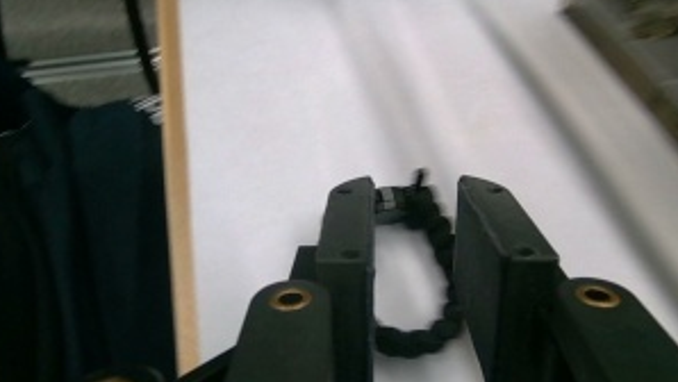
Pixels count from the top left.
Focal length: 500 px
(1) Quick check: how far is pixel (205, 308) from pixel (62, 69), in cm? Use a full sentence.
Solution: The distance separating pixel (205, 308) and pixel (62, 69) is roughly 127.6 cm.
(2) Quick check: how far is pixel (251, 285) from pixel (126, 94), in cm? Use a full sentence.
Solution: The distance separating pixel (251, 285) and pixel (126, 94) is roughly 115.0 cm.
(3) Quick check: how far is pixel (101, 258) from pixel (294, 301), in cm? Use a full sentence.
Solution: The distance separating pixel (101, 258) and pixel (294, 301) is roughly 19.8 cm.
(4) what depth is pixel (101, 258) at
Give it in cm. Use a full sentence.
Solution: The distance from the camera to pixel (101, 258) is 24.0 cm.
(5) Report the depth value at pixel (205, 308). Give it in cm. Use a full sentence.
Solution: The camera depth at pixel (205, 308) is 15.2 cm.
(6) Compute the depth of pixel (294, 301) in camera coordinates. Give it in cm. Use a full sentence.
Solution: From the viewpoint of this photo, pixel (294, 301) is 7.2 cm away.
